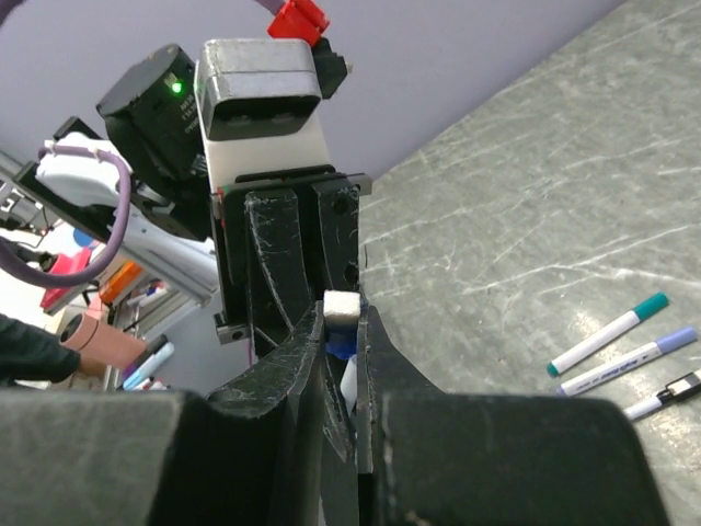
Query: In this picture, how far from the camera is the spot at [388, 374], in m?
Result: 0.085m
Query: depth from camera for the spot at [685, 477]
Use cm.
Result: 31.5cm
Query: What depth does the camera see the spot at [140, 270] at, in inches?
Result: 39.1in
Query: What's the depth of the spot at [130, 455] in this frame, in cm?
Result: 3.1cm
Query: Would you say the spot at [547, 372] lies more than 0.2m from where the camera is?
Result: Yes
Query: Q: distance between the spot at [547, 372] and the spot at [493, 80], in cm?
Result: 51.4cm
